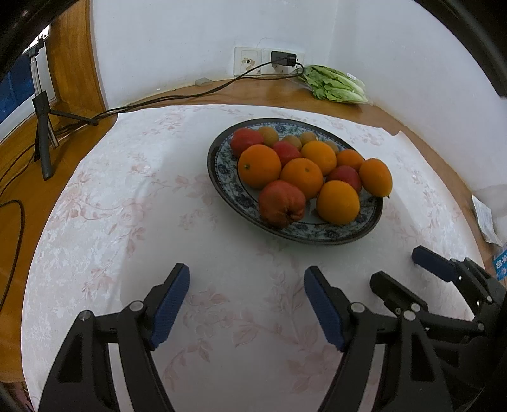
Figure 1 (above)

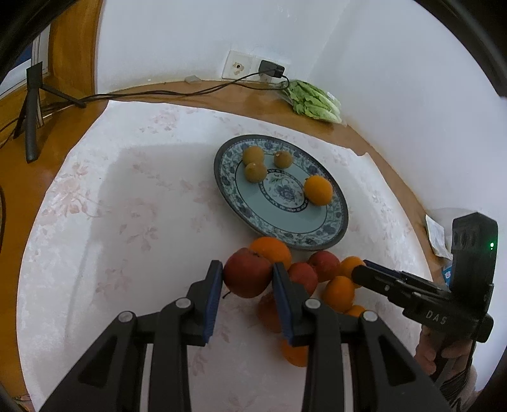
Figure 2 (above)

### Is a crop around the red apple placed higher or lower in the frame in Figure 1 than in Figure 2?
Higher.

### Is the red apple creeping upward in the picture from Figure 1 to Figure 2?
No.

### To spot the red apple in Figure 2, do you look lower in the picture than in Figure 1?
Yes.

